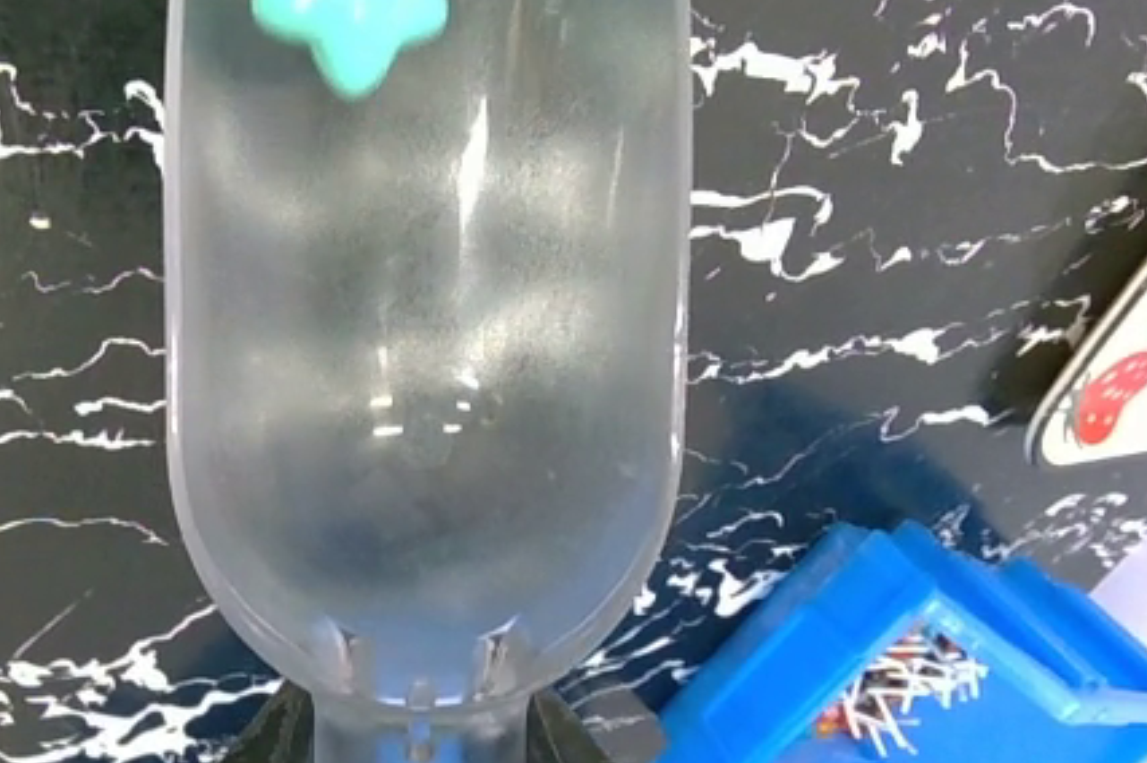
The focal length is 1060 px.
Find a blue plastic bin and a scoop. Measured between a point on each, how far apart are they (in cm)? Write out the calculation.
Blue plastic bin: at (1078, 705), depth ≈ 38.6 cm
Scoop: at (428, 267), depth ≈ 11.7 cm
Offset across the image ≈ 25.7 cm
Depth offset = 38.6 − 11.7 = 26.9 cm
Total distance = √(offset across the image² + depth offset²) = √(25.7² + 26.9²) = 37.2 cm
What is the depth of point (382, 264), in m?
0.117
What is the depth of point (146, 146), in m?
0.206
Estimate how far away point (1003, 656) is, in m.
0.389
